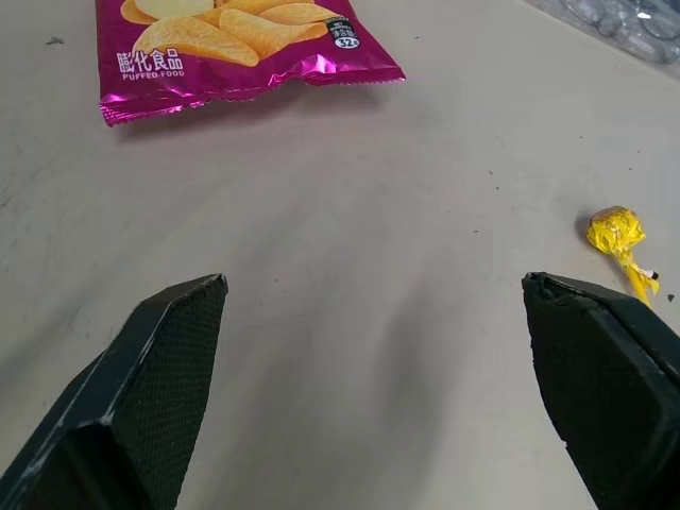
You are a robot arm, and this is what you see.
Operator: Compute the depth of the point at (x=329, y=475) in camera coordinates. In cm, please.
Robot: 12.2 cm
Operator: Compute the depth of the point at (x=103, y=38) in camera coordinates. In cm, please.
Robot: 17.8 cm
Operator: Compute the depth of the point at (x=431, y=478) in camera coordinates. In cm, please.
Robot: 12.7 cm
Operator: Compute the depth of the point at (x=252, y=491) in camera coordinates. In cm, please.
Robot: 11.4 cm
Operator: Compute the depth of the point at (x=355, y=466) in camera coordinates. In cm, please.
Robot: 12.5 cm
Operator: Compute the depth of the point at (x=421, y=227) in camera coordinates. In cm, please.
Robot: 18.3 cm
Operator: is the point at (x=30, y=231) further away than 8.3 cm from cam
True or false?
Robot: True
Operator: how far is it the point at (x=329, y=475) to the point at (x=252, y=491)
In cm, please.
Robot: 2.3 cm
